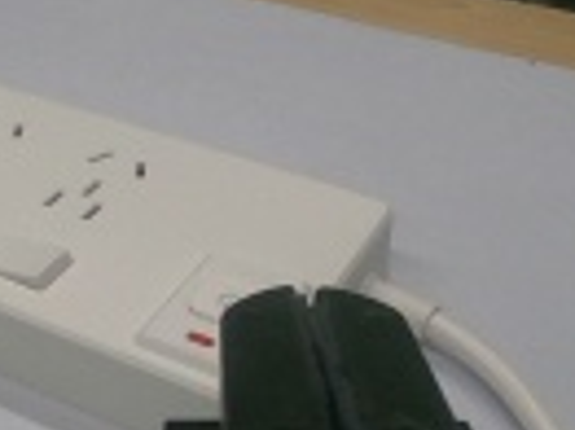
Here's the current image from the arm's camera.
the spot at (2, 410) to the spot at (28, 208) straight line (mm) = 57
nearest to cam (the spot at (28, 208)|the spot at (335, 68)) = spot at (28, 208)
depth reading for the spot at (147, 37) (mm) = 400
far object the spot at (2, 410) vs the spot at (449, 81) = spot at (449, 81)
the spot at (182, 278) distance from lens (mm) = 234
